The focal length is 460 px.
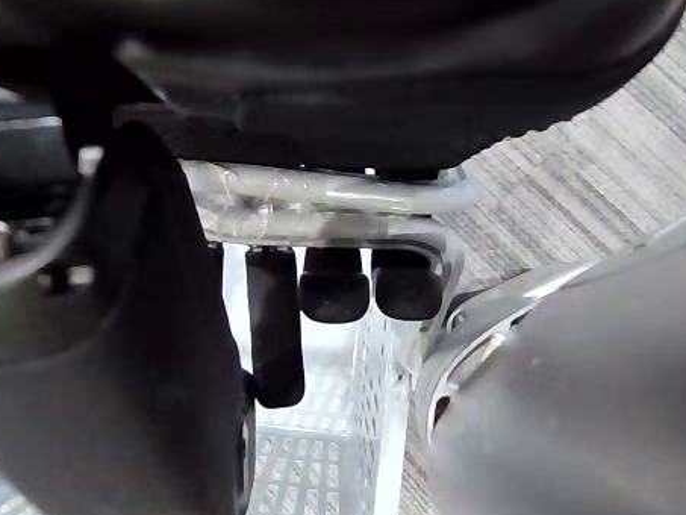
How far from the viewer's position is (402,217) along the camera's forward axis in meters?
0.10

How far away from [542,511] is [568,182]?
0.56 metres

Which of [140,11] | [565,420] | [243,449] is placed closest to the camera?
[140,11]

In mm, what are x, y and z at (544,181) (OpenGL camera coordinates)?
(261, 100, -588)

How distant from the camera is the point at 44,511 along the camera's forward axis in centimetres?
6.3

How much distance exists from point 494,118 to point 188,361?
5.1 centimetres

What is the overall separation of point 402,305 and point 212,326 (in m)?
0.06

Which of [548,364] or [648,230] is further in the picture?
[648,230]

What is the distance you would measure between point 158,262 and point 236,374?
0.03m

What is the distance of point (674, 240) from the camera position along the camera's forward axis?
0.12 m

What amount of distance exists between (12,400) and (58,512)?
0.03 metres

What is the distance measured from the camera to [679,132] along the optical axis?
538 mm

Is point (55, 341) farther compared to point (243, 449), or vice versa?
point (243, 449)

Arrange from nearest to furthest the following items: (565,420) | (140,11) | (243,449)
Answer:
(140,11) < (243,449) < (565,420)

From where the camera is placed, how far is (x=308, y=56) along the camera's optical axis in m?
0.05

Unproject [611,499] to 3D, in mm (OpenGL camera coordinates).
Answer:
(55, -49, -94)

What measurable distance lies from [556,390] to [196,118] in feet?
0.34

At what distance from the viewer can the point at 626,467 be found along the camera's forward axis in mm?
95

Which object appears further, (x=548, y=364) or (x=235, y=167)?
(x=548, y=364)

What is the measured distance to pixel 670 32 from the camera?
0.201ft

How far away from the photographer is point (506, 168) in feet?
1.97

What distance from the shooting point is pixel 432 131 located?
0.206 feet

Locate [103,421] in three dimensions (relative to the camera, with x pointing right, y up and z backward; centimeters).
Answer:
(-2.6, -1.8, -5.2)
